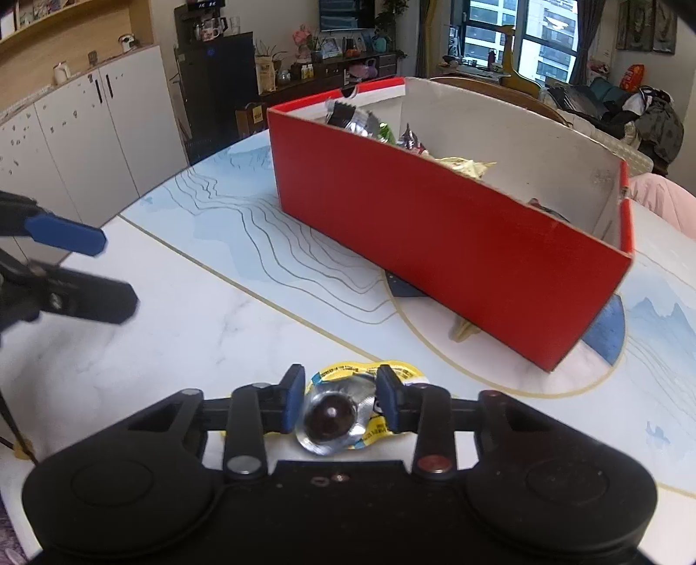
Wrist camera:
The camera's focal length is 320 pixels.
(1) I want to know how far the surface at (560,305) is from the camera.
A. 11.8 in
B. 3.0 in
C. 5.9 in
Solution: C
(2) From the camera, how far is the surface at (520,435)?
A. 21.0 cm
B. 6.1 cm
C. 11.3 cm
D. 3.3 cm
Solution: B
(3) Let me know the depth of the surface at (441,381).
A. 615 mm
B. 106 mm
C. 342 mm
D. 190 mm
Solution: D
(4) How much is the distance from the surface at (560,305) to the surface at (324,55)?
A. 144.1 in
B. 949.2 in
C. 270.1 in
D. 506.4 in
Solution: A
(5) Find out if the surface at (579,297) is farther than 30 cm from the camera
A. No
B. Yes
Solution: A
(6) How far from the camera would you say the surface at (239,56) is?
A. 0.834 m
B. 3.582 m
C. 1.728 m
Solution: C
